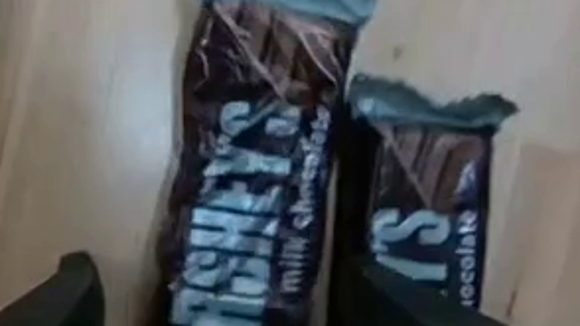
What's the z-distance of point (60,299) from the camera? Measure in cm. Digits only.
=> 8.3
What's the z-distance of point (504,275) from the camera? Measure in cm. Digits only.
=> 13.1
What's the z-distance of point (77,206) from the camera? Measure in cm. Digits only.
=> 10.0
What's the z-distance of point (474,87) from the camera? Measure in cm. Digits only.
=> 12.8
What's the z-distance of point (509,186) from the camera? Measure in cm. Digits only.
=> 13.1
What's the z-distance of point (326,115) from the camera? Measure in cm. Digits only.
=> 10.2
